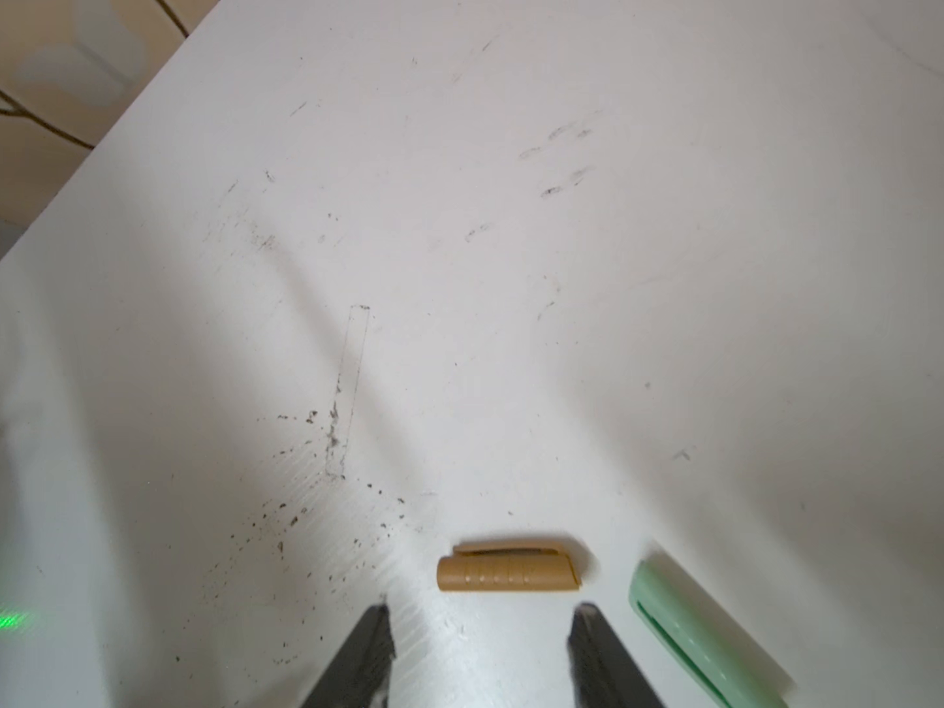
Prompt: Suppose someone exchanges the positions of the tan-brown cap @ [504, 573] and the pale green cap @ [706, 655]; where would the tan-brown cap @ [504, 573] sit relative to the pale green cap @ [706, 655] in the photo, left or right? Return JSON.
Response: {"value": "right"}

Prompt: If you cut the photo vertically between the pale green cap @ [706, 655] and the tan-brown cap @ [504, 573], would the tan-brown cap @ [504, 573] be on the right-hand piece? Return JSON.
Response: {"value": "no"}

